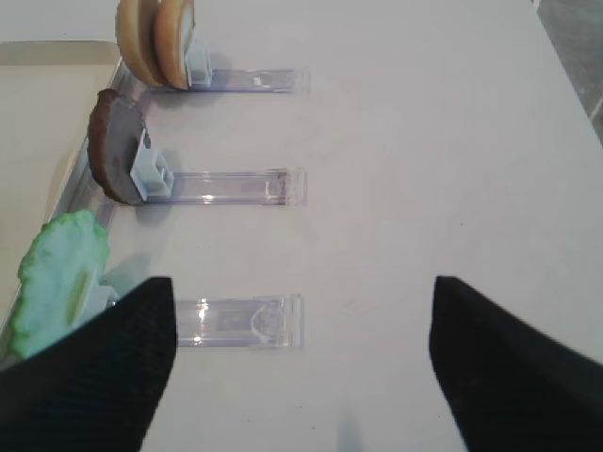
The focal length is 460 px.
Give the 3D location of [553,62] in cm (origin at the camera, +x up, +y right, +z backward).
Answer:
(16.1, 26.9, -50.1)

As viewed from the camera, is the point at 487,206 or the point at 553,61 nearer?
the point at 487,206

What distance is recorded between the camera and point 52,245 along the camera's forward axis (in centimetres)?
26.7

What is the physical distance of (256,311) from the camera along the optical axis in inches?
13.31

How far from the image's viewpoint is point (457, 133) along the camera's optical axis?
440 millimetres

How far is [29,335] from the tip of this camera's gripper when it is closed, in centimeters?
19.5

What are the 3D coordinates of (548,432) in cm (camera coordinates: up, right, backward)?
(-3.3, 3.6, -6.8)

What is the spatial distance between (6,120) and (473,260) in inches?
18.40

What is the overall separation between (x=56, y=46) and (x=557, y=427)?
1.922 ft

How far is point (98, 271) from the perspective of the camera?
324 mm

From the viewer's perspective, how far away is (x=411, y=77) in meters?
0.49

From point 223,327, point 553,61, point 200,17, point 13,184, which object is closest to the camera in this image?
point 223,327

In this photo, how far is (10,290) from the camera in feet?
1.15

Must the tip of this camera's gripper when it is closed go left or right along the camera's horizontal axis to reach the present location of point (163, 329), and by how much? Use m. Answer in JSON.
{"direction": "left", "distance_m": 0.033}

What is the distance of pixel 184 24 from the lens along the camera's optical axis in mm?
433

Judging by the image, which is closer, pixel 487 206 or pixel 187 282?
pixel 187 282

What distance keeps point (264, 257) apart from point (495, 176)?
0.21 meters

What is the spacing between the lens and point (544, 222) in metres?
0.38

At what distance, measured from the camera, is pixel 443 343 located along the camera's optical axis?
112mm

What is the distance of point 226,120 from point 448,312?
390 mm

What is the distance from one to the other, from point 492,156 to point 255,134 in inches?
8.73

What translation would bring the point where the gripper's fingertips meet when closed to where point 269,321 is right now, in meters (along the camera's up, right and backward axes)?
(-0.055, -0.024, -0.210)

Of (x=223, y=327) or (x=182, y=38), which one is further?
(x=182, y=38)

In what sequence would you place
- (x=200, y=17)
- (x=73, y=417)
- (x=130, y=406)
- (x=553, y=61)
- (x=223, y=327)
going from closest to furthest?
(x=73, y=417), (x=130, y=406), (x=223, y=327), (x=553, y=61), (x=200, y=17)

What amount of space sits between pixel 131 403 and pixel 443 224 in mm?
321

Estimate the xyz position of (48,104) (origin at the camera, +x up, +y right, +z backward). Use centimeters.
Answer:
(11.2, -26.7, -48.5)

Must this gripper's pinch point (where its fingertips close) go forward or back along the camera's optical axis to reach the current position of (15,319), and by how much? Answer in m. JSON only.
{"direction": "forward", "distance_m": 0.120}
